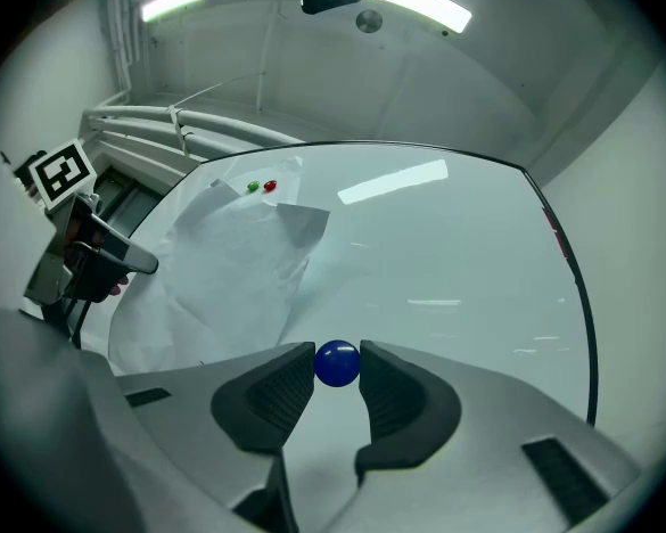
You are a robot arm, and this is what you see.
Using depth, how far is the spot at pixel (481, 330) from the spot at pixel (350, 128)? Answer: 2079mm
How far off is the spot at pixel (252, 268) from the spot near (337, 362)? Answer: 161mm
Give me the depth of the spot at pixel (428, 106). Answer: 1078mm
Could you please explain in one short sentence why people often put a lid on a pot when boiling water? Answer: A lid keeps the heat in, so the water boils sooner.
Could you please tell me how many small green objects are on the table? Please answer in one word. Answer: One
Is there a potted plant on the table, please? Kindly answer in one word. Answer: No
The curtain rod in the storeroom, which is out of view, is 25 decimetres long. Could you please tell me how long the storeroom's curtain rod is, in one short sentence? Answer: The curtain rod in the storeroom is 25 decimetres long.
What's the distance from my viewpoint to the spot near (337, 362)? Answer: 101mm
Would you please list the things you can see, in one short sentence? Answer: I can see a white table, a crumpled sheet of white paper, small colourful objects, gripper jaws, a black-and-white square marker, pipes and ceiling lights.
